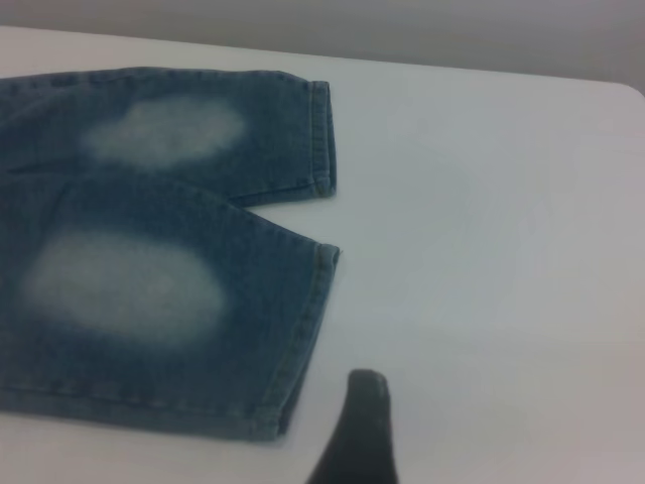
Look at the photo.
What is the Euclidean distance between the surface at [374, 124] and the surface at [341, 120]?
A: 35 mm
B: 70 mm
Answer: A
Is the surface at [569, 438] at a shallower depth than the surface at [121, 109]?
A: Yes
B: No
Answer: A
Figure out the depth difference between the surface at [341, 120] and the closer surface at [219, 448]
A: 734 mm
B: 218 mm
C: 400 mm
Answer: B
Find which of the surface at [374, 124] and the surface at [376, 358] lies farther from the camera.
A: the surface at [376, 358]
B: the surface at [374, 124]
Answer: B
